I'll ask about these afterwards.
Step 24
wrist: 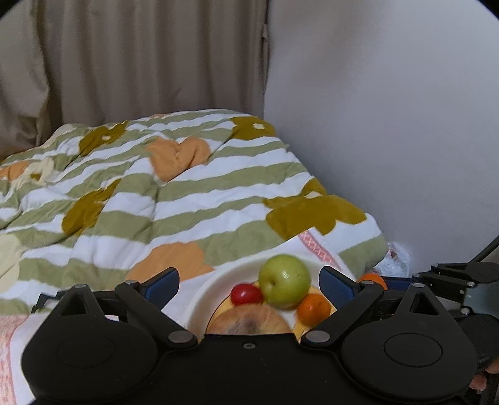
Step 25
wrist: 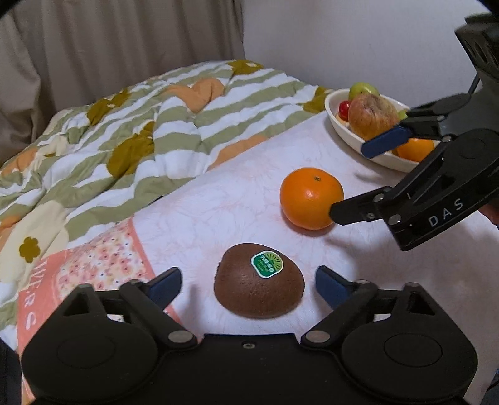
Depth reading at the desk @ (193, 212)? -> 226 millimetres
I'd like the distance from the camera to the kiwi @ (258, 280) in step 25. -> 144 millimetres
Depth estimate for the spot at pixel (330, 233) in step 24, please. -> 455 millimetres
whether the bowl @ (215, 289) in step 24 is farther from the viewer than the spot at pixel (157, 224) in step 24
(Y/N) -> N
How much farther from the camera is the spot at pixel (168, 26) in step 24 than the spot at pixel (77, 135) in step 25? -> 107 millimetres
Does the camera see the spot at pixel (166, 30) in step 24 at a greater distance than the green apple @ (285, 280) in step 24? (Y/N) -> Y
